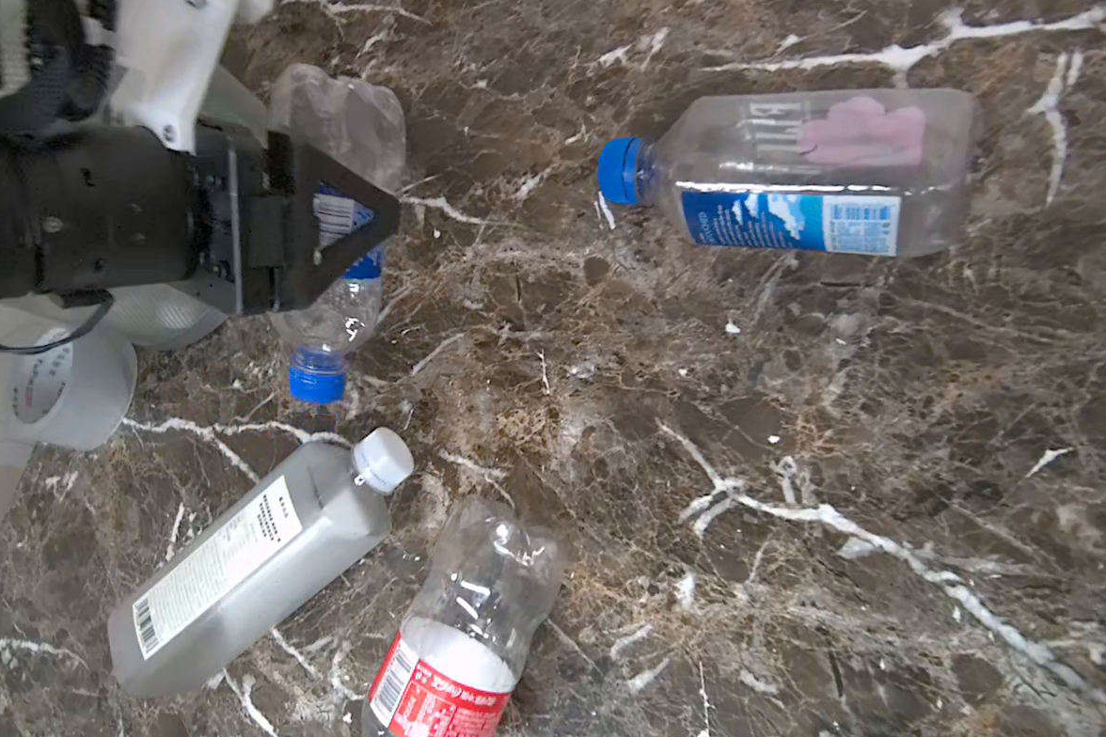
The frosted white-labelled bottle near (304, 526) or the blue label near (812, 221), farther from camera?
The frosted white-labelled bottle
Quick one: depth of the blue-capped bottle near (341, 116) in inches? No need to be exact. Don't use digits.
Twelve inches
The frosted white-labelled bottle near (304, 526): how long in inches? No need to be exact. Don't use digits.
Eight inches
Confirm or deny: the frosted white-labelled bottle near (304, 526) is wider than 4.3 inches.
No
